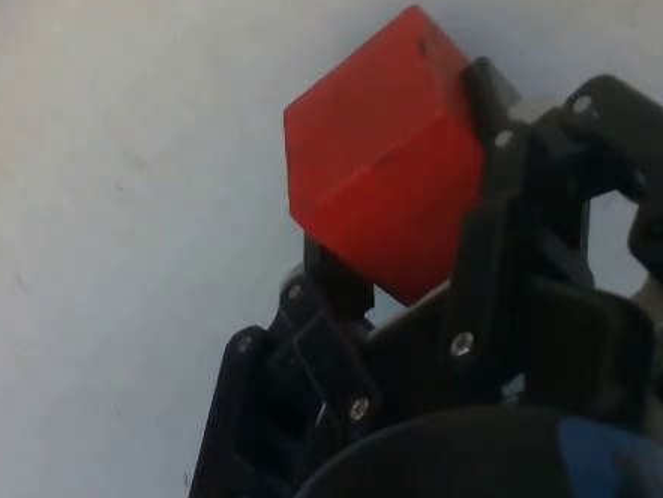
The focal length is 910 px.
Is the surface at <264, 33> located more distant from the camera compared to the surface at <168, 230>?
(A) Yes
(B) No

B

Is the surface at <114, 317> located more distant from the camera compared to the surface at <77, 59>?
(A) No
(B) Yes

B

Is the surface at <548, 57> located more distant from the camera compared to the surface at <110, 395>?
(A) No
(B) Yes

A

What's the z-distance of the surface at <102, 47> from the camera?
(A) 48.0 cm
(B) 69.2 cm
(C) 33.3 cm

C

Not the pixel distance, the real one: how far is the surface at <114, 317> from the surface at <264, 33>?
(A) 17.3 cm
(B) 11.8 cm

A

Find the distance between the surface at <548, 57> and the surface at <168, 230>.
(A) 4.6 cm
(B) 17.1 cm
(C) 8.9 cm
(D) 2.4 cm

B

